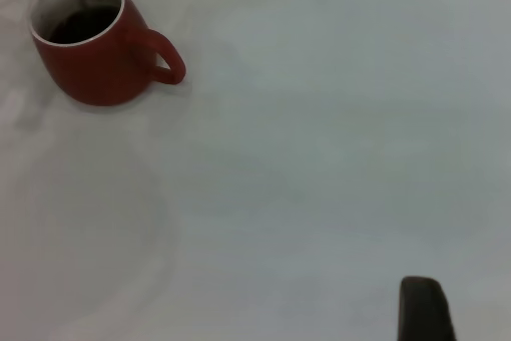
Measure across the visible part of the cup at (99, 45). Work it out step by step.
Actual size ≈ 10.0 cm
Endpoints: (57, 84), (138, 11)
Size in the image = √((138 - 57)² + (84 - 11)²) = 109 px
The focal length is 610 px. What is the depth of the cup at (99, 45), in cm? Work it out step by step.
Distance = focal length · actual size / size in the image = 610 · 10.0 / 109 = 56.0 cm
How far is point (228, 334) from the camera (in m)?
0.478
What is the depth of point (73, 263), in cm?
50.8
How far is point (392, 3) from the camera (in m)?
0.632
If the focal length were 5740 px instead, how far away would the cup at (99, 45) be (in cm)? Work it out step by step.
Distance = focal length · actual size / size in the image = 5740 · 10.0 / 109 = 526.6 cm
